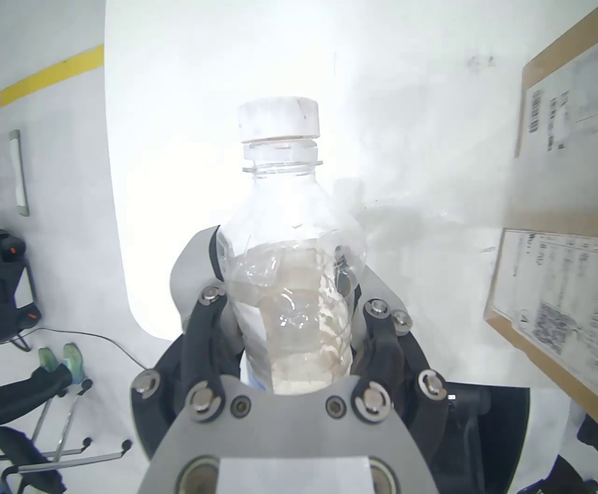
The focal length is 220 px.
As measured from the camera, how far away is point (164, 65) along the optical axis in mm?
236

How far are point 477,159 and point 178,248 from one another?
1.083 feet

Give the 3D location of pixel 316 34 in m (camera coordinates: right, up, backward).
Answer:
(0.023, 0.204, -0.200)

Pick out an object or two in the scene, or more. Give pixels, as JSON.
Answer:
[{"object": "clear water bottle", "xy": [280, 187]}]

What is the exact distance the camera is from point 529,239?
163mm

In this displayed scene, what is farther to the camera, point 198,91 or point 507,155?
point 198,91

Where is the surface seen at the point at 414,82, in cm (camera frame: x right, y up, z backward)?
(11.1, 15.0, -19.1)

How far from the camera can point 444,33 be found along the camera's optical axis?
0.581 ft

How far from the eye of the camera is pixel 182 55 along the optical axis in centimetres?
23.0

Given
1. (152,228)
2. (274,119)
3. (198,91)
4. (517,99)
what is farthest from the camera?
(152,228)

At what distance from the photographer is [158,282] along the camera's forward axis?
11.57 inches

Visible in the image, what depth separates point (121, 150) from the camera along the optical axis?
268 millimetres

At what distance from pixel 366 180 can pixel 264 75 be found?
0.482 feet

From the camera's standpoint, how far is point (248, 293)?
85 millimetres

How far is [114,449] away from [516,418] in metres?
2.17

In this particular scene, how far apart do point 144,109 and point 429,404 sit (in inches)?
14.00

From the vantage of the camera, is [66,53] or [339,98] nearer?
[339,98]

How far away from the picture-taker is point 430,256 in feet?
0.71
